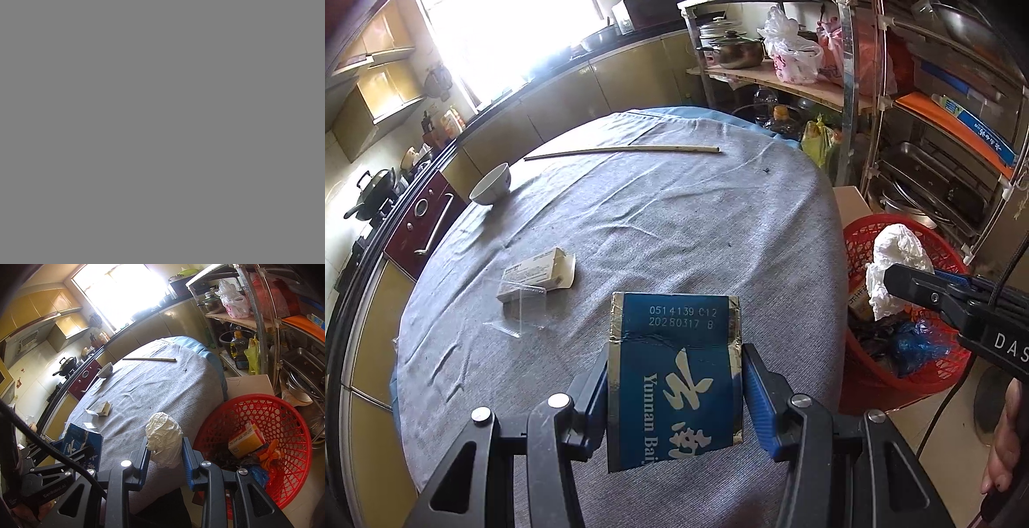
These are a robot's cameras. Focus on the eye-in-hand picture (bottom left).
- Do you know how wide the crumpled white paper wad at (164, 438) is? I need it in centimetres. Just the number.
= 3.0
